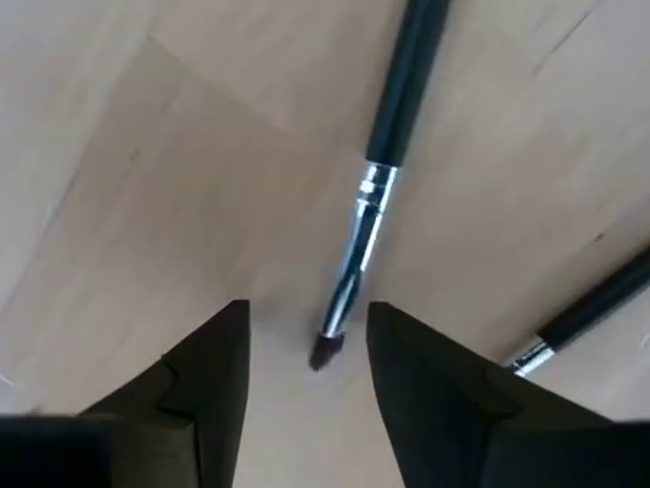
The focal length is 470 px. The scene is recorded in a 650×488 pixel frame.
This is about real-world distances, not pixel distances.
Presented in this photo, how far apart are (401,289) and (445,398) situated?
1.66 inches

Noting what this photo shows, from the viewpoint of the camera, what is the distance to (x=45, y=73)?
88 mm

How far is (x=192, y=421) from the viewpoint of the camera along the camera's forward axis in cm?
5.6

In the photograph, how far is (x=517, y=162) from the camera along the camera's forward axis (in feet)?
0.34

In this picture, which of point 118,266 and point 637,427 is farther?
point 118,266

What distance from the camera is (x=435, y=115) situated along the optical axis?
98mm

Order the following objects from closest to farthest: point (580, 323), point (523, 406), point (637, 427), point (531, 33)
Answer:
point (637, 427) → point (523, 406) → point (531, 33) → point (580, 323)

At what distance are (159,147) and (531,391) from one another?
8.1 cm

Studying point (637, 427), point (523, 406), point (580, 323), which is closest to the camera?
point (637, 427)

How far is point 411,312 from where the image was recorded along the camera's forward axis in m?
0.12

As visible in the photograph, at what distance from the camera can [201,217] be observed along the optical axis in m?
0.10

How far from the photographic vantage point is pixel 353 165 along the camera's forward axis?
10.0cm

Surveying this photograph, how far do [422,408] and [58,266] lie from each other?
0.09 meters

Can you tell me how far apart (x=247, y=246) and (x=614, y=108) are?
3.18 inches

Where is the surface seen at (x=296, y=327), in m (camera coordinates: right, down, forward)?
(-0.007, 0.021, 0.114)

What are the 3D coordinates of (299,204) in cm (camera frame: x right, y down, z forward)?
(-0.6, -0.9, 10.3)

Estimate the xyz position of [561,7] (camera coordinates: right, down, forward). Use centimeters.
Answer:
(4.4, -4.4, 9.3)

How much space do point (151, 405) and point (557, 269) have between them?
0.310 feet

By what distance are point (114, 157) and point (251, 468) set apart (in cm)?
9.3

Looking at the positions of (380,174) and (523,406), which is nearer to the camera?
(523,406)

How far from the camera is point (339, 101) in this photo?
0.10m

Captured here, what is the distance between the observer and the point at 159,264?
0.11 meters

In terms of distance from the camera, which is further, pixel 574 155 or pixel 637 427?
pixel 574 155
